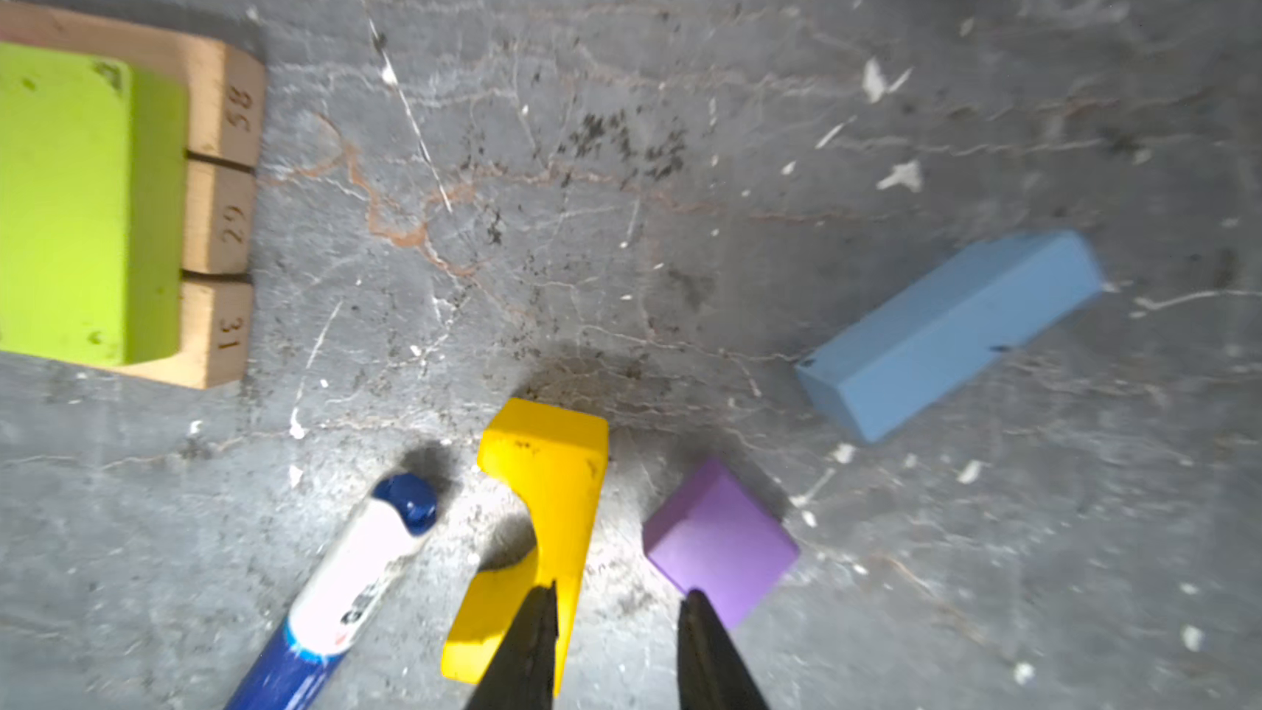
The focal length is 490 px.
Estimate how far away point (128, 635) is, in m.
0.146
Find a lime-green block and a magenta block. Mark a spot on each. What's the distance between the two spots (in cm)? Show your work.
Lime-green block: pixel (85, 203), depth: about 10.4 cm
Magenta block: pixel (719, 546), depth: about 12.7 cm
Offset in the image plane: about 15.9 cm
Depth offset = 12.7 - 10.4 = 2.3 cm
Total distance = sqrt(offset in the image plane^2 + depth offset^2) = sqrt(15.9^2 + 2.3^2) = 16.1 cm
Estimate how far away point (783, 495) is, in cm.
14.2
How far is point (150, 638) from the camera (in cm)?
14.6
